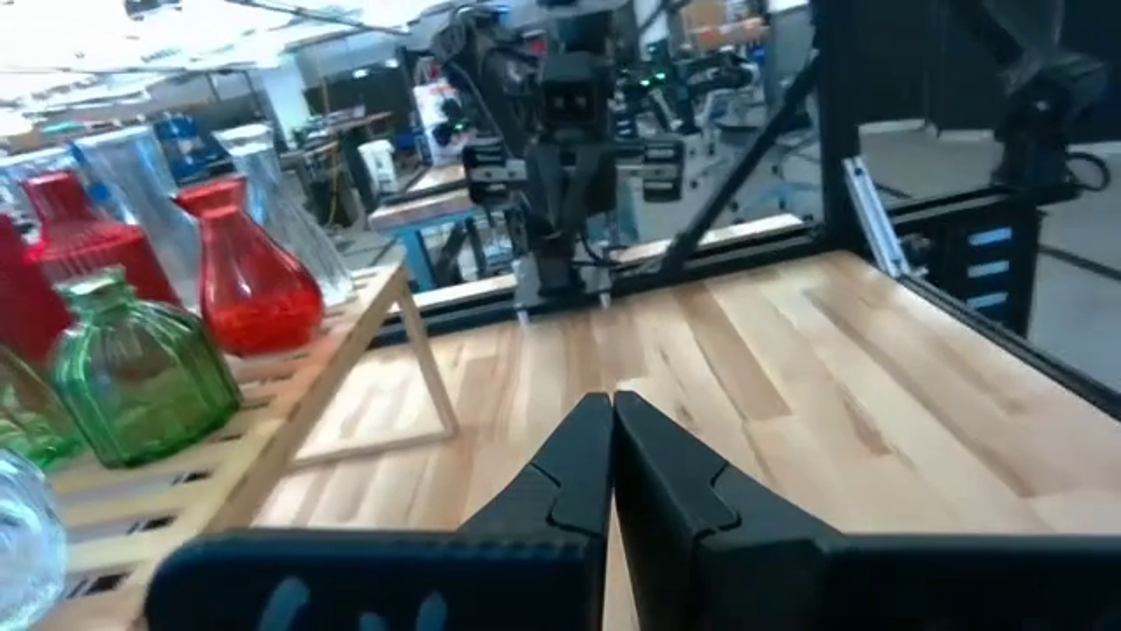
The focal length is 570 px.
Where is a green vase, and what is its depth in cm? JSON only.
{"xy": [146, 386], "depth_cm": 24.9}
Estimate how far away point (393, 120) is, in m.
5.041
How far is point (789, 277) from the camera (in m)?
0.679
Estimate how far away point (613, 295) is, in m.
0.738
